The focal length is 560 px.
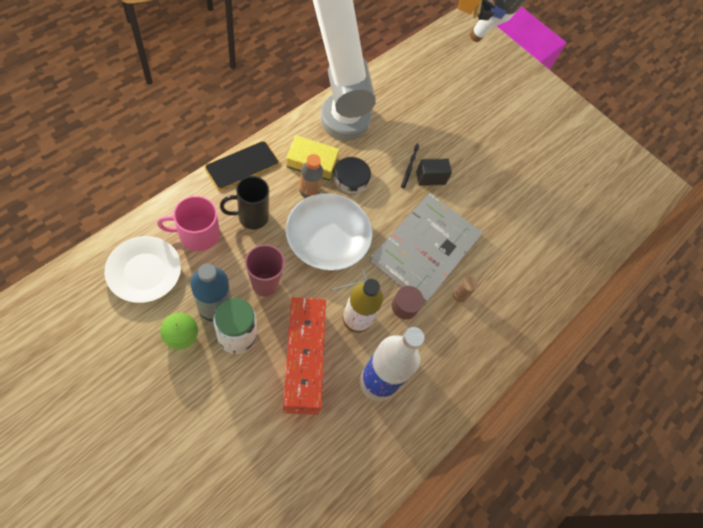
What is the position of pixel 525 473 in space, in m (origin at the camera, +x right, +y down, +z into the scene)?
(0.622, 0.748, 2.000)

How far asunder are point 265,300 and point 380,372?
0.324m

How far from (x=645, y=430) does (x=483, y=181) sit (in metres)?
1.388

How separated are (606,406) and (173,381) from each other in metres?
1.743

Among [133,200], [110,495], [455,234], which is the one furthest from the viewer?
[133,200]

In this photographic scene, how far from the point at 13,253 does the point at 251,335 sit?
4.913 ft

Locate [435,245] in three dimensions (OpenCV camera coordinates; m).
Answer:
(0.186, -0.040, 1.239)

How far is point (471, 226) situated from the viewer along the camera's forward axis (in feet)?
4.178

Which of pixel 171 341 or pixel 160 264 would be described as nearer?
pixel 171 341

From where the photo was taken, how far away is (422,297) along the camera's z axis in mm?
1160

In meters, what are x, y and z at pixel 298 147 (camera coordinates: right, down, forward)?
(-0.122, -0.268, 1.283)

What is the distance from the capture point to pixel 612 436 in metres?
2.103

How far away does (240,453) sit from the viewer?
102.5 centimetres

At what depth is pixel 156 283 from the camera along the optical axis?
113.4cm

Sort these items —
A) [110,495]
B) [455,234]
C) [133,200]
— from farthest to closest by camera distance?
[133,200], [455,234], [110,495]

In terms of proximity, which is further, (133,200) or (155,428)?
(133,200)

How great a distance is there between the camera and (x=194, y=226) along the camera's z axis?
119.9cm

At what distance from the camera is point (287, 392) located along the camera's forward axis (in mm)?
1012

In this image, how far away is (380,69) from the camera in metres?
1.469

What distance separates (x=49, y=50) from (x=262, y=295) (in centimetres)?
203.7

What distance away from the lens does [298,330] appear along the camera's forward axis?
3.491ft

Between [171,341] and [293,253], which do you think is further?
[293,253]

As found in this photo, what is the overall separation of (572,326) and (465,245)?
0.928 feet
